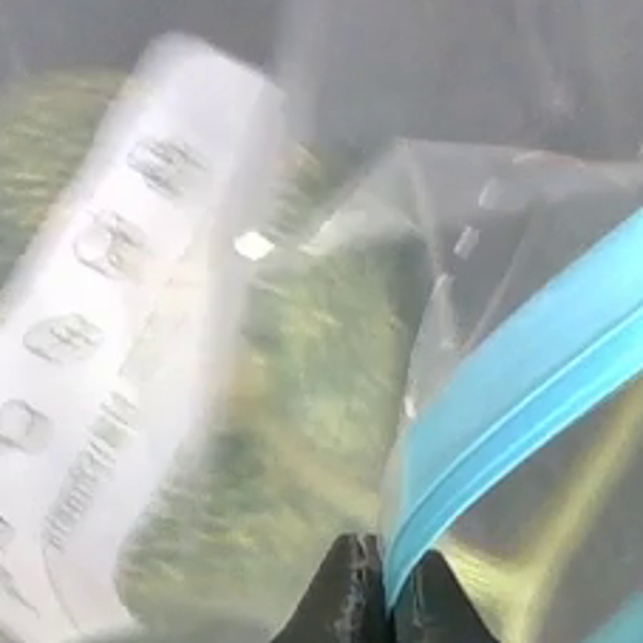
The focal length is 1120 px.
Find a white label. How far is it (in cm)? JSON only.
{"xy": [66, 431], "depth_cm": 27.5}
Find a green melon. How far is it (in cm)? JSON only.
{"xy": [281, 480], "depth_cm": 31.1}
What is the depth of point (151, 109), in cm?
28.8
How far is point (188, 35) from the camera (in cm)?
31.4
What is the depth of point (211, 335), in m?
0.296
